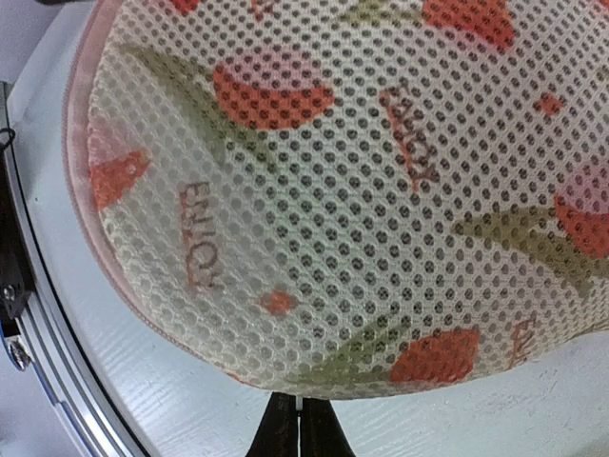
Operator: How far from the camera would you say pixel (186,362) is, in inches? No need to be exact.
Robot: 7 in
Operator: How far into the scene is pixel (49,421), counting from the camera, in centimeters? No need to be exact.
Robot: 23 cm
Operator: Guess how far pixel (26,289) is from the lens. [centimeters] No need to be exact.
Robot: 22 cm
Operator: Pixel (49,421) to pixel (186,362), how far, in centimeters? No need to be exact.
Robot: 23 cm
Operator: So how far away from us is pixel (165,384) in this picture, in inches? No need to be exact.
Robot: 7 in
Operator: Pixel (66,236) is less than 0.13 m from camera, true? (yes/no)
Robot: No
